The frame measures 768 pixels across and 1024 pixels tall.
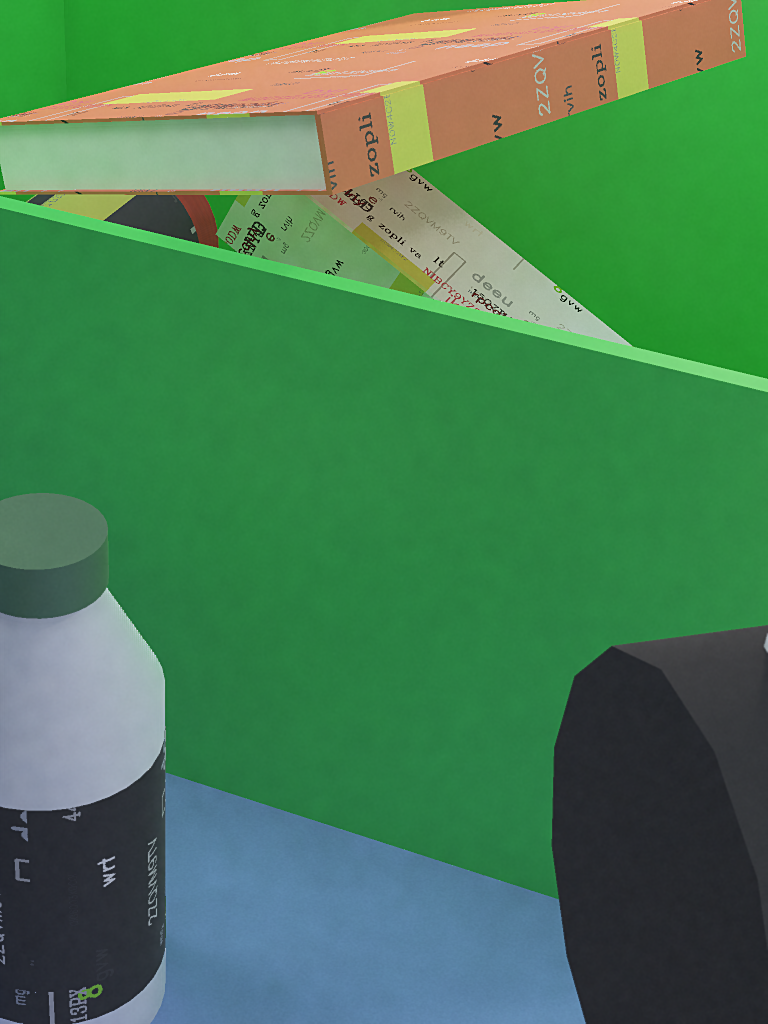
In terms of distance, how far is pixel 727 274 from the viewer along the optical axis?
30.22 inches

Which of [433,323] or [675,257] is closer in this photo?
[433,323]

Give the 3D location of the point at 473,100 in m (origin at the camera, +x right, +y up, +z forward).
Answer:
(0.025, 0.113, 0.556)

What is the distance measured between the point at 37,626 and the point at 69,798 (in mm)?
41

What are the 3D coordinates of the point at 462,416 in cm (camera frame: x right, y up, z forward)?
(1.9, 2.3, 48.9)

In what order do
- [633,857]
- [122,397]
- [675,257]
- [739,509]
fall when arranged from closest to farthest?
[633,857], [739,509], [122,397], [675,257]

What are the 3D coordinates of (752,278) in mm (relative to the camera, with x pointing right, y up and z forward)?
(140, 89, 764)

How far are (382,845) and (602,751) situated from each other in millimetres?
254

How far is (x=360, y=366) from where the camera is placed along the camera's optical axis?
0.493 metres

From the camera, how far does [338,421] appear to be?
50.4 cm

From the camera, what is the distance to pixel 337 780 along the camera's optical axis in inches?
22.28

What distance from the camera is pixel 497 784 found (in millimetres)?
544

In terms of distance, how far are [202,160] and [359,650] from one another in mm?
140

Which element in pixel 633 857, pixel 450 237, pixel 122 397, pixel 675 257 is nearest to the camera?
pixel 633 857

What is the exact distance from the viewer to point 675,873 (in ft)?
0.988

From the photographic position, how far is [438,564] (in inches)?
20.24

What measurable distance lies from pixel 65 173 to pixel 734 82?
267 millimetres

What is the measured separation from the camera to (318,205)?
0.670 m

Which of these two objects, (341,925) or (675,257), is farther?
(675,257)

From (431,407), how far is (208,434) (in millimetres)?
65

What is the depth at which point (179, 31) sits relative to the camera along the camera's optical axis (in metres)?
0.805

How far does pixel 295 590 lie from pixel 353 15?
317mm

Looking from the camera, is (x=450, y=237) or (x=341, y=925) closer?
(x=341, y=925)
